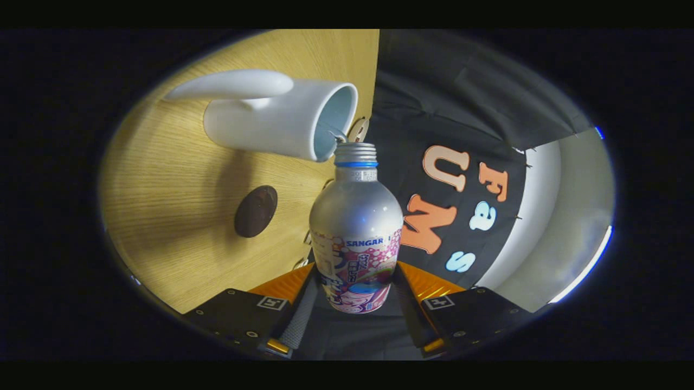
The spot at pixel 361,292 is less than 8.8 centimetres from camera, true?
No
